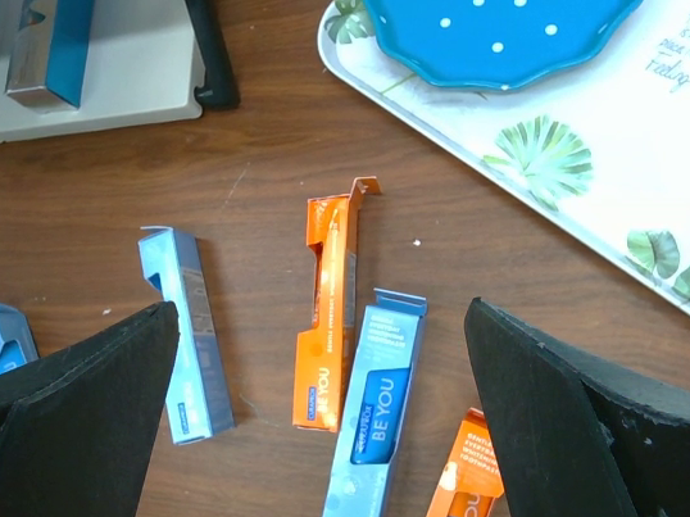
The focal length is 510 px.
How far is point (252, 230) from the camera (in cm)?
41.2
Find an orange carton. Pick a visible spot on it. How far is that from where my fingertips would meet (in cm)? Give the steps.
Where the fingertips would meet: at (319, 312), depth ≈ 14.9 cm
Orange carton: at (327, 322), depth ≈ 34.1 cm
Ahead = object depth - fingertip depth = 34.1 - 14.9 = 19.2 cm
Right of the fingertips ≈ 0.4 cm
Down from the fingertips ≈ 3.0 cm
Total distance = √(ahead² + right² + down²) = √(19.2² + 0.4² + 3.0²) = 19.4 cm
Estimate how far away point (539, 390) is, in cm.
9.8
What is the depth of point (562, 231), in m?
0.341
